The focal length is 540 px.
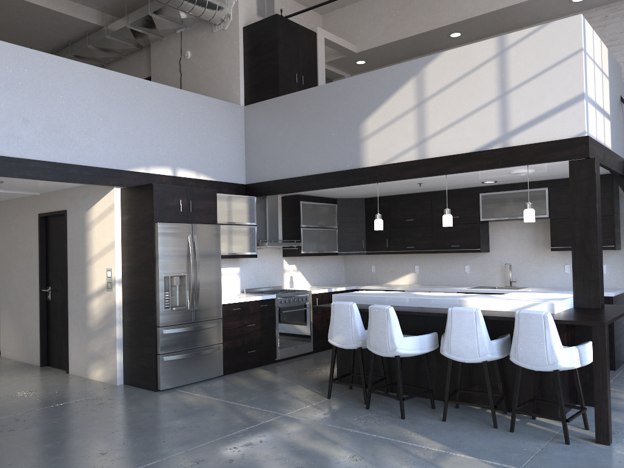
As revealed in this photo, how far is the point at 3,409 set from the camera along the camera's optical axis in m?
5.12

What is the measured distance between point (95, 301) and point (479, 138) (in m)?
4.61

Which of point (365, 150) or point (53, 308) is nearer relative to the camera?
point (365, 150)

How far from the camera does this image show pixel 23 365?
285 inches

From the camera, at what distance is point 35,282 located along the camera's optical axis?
23.8 ft

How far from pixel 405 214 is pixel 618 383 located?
368cm

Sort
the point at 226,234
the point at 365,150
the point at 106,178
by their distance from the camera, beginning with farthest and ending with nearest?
1. the point at 226,234
2. the point at 365,150
3. the point at 106,178

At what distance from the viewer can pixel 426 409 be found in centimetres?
481

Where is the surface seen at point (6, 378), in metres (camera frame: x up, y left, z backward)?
(-1.63, 3.64, -6.44)

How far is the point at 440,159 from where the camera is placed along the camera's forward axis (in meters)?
5.66

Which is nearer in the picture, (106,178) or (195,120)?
(106,178)

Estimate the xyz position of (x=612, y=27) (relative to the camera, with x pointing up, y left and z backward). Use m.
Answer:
(2.83, -3.94, -7.10)

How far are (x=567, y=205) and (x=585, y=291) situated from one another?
2293 millimetres

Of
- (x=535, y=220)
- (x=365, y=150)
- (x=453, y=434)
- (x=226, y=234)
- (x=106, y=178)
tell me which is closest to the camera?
(x=453, y=434)

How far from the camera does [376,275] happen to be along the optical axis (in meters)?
8.92

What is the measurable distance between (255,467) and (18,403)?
307 centimetres

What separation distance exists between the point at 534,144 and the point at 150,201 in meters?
3.88

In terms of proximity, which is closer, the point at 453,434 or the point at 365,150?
the point at 453,434

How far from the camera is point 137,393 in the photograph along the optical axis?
18.3ft

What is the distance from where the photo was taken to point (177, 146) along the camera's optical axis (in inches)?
263

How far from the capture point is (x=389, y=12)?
8282 mm

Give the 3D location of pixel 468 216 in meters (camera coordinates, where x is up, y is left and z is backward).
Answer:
(0.37, -2.19, -7.58)

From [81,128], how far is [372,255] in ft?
16.2
